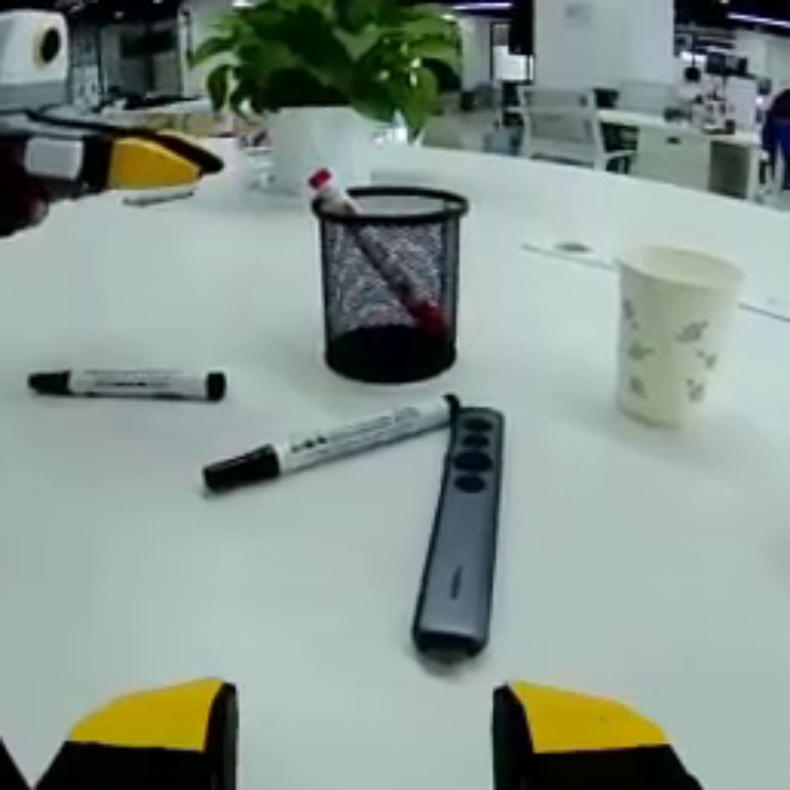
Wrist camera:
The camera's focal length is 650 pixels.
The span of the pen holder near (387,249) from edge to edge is 8 cm.
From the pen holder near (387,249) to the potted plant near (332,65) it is 53 cm.
